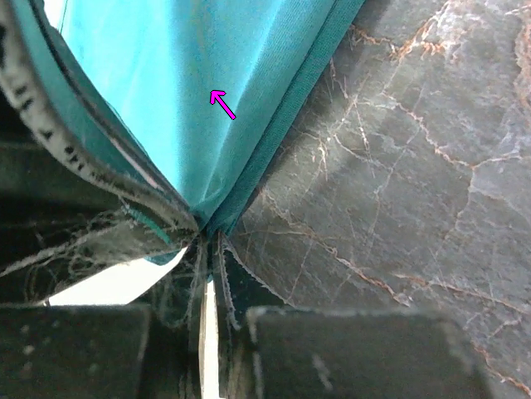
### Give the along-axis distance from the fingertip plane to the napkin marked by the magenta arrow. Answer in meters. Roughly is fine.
Roughly 0.06 meters.

